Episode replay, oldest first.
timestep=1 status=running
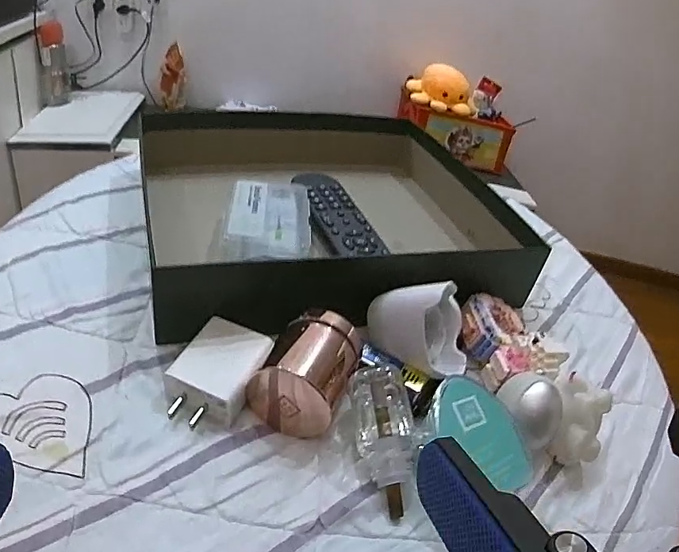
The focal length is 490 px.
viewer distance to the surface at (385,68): 145.1 cm
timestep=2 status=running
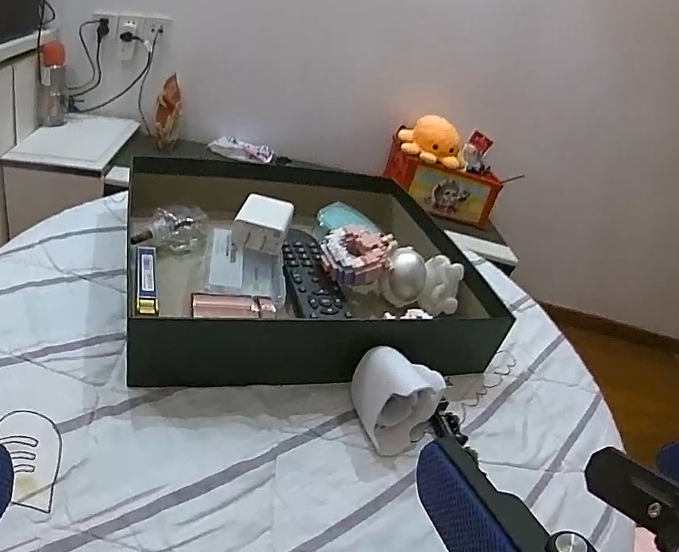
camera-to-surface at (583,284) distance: 196.8 cm
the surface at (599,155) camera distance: 164.4 cm
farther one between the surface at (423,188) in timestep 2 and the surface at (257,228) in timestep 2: the surface at (423,188) in timestep 2
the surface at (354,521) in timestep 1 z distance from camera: 20.7 cm
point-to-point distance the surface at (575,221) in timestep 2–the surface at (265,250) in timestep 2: 176.5 cm
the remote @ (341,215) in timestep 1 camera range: 38.6 cm
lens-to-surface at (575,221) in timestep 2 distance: 179.5 cm
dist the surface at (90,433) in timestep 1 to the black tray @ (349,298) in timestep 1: 16.7 cm
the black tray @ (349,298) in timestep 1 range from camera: 29.8 cm
